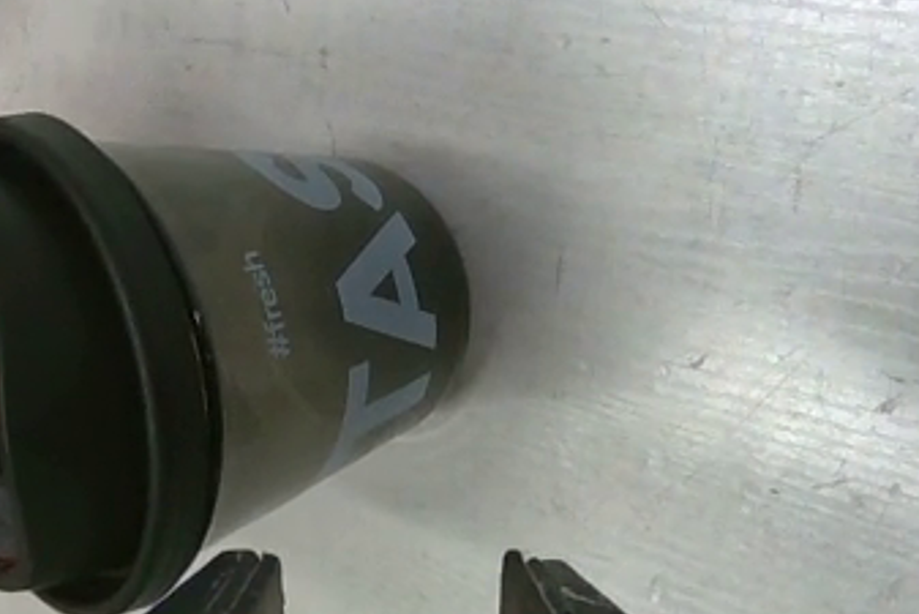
**Question:** How far apart are the fingertips and the cup seen at column 140, row 345?
**Answer:** About 0.043 metres.

